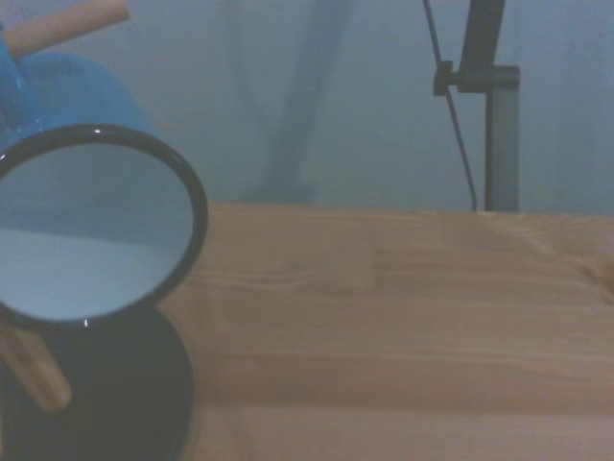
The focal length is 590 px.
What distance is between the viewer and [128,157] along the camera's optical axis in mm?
212

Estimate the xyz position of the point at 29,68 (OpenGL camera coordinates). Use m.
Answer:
(-0.102, 0.061, -0.220)

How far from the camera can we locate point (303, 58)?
0.712 meters

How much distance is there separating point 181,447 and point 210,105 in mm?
531

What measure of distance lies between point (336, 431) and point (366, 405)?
25 mm

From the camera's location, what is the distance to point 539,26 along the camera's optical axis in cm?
67.0

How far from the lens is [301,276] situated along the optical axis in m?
0.422

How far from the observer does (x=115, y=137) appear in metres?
0.205

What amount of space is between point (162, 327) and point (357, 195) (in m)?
0.522

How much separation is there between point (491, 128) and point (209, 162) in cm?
43.5

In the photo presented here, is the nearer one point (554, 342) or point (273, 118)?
point (554, 342)

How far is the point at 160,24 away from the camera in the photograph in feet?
2.310

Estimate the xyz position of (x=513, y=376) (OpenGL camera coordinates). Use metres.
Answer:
(0.132, -0.091, -0.377)

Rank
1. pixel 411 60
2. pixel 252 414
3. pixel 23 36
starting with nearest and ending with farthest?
pixel 23 36
pixel 252 414
pixel 411 60

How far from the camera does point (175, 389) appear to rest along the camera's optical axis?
1.143 ft

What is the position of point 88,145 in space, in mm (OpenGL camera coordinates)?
(-74, 30, -203)

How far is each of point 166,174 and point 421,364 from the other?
229 millimetres

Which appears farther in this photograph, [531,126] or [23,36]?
[531,126]

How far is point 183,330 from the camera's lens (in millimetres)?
390

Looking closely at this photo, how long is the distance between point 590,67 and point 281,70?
36.4 centimetres

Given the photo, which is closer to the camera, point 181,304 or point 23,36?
point 23,36

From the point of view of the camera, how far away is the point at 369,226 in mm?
456

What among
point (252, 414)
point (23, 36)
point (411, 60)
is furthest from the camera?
point (411, 60)
